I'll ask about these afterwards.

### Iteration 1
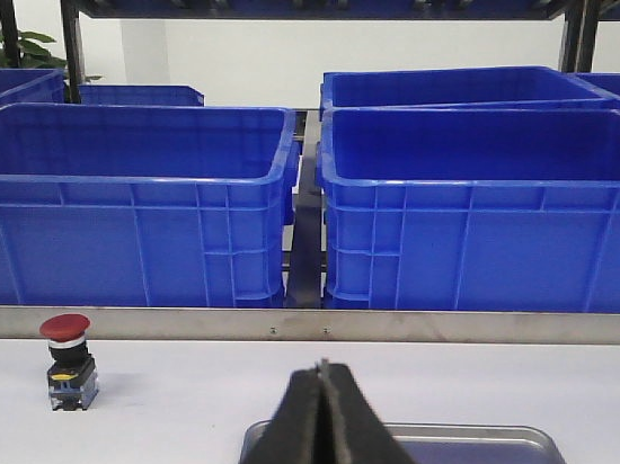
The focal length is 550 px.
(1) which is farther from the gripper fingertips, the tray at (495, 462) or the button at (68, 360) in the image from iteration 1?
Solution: button

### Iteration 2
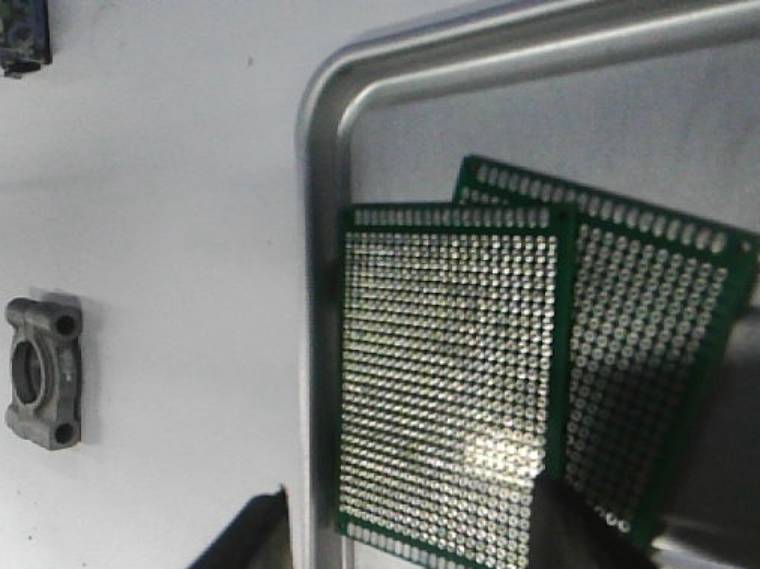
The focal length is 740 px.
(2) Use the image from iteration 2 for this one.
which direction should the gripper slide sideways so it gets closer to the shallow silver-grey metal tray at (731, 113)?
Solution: right
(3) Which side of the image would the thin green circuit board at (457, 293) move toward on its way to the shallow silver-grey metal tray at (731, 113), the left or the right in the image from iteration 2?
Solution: right
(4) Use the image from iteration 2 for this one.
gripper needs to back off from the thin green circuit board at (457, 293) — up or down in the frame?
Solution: down
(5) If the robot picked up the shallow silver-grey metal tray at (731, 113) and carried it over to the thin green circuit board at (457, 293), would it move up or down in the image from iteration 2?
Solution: down
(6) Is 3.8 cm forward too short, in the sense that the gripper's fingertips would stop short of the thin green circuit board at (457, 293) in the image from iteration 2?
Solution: Yes
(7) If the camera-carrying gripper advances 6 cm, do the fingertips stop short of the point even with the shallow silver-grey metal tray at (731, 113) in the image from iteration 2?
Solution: No
